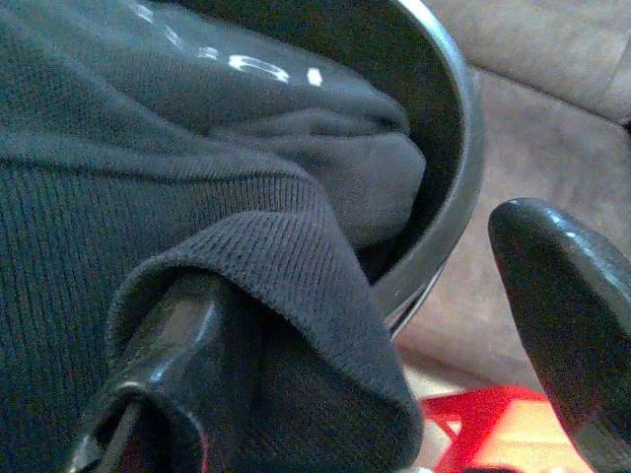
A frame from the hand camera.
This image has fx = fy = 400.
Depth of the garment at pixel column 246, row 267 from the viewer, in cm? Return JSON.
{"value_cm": 6.2}
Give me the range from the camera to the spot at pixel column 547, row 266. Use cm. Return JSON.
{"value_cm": 7.6}
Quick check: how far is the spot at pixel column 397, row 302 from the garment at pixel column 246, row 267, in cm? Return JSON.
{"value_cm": 6.6}
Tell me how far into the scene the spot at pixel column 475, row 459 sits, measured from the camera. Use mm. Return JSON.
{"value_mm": 375}
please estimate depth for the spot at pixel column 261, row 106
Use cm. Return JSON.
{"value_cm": 15.0}
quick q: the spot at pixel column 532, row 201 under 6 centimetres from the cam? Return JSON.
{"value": false}
